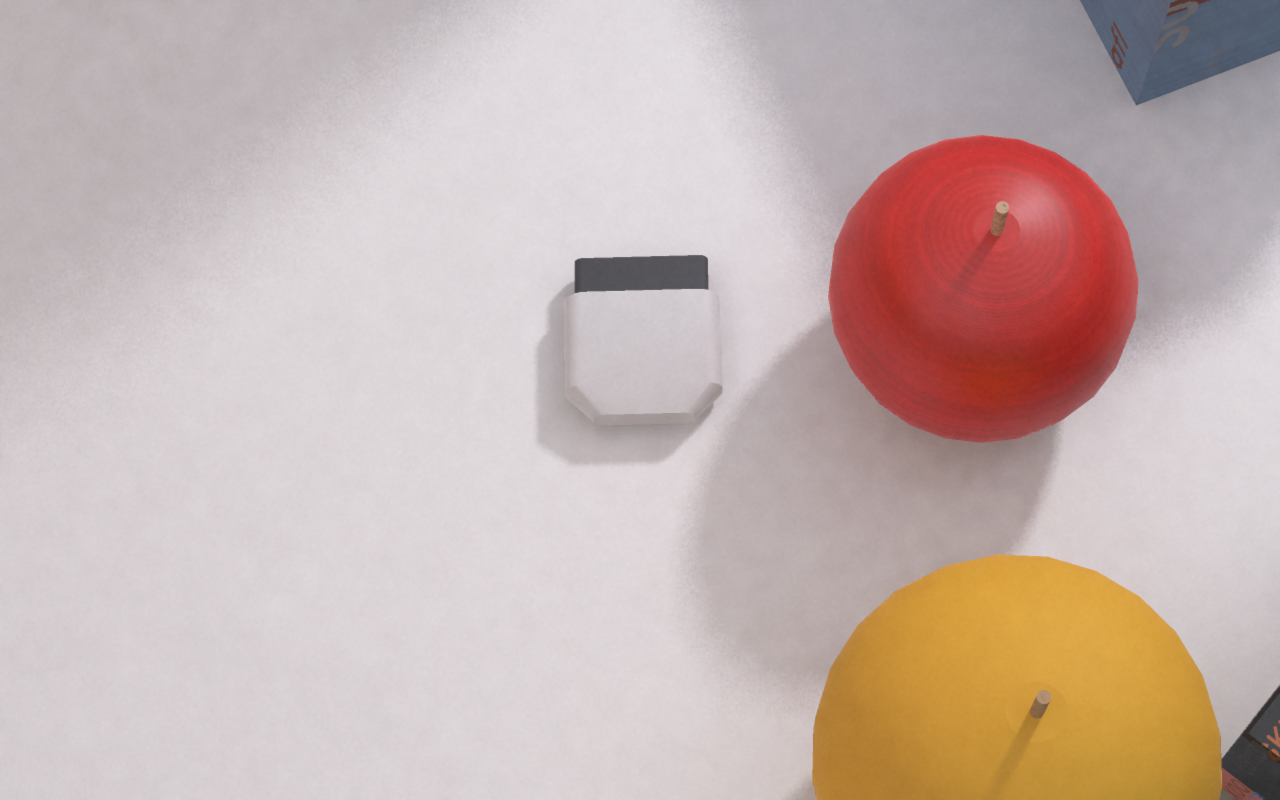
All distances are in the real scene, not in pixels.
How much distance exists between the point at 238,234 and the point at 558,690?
0.407 ft

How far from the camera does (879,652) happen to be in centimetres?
47.0

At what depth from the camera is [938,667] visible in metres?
0.460

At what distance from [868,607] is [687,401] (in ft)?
0.185

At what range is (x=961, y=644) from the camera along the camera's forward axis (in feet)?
1.512

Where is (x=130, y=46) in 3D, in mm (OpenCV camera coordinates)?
(-114, -79, 583)

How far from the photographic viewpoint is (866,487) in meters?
0.542

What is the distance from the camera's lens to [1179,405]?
1.793ft

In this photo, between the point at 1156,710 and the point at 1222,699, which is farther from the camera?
the point at 1222,699

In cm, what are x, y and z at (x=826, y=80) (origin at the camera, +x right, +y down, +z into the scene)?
(4.1, -7.1, 57.6)

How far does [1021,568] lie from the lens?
0.475m

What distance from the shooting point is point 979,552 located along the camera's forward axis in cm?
53.6

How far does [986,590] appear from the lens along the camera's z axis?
0.469 meters

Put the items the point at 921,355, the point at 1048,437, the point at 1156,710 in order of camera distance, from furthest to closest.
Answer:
the point at 1048,437 → the point at 921,355 → the point at 1156,710

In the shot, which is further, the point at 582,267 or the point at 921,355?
the point at 582,267

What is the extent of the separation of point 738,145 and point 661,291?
1.71 inches

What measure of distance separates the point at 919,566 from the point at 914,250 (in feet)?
0.234

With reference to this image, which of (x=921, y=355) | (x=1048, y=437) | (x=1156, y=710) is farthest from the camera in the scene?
(x=1048, y=437)

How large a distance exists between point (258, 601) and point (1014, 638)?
0.536 ft

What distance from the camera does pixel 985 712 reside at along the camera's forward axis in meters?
0.454

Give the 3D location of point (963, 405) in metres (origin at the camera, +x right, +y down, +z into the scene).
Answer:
(0.063, 0.001, 0.507)

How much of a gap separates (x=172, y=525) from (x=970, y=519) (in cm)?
16.5
